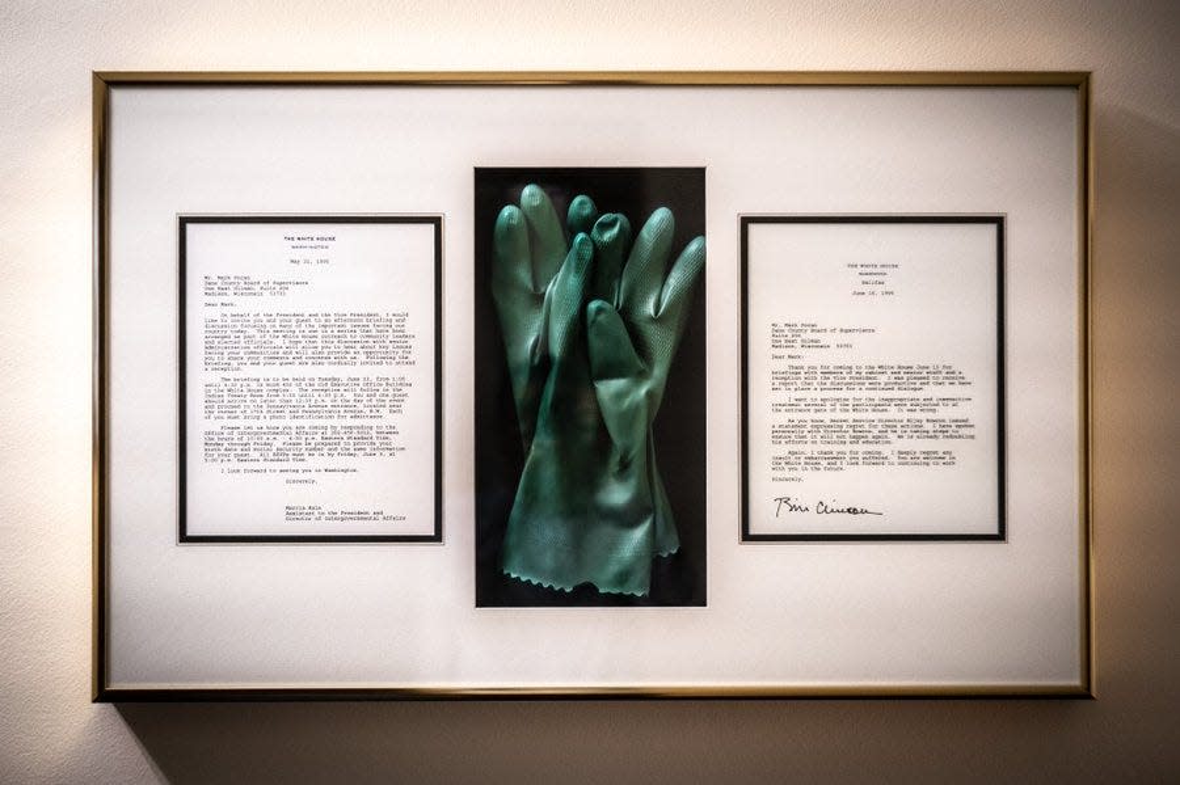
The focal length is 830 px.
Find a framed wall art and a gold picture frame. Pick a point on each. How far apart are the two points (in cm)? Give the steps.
Framed wall art: pixel (590, 387), depth ≈ 71.7 cm
Gold picture frame: pixel (454, 440), depth ≈ 71.9 cm
Offset in the image plane ≈ 12.7 cm
Depth offset = 71.9 - 71.7 = 0.2 cm
Distance = √(offset in the image plane² + depth offset²) = √(12.7² + 0.2²) = 12.7 cm
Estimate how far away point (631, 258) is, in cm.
71.8
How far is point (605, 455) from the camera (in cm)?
71.7
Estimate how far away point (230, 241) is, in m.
0.717
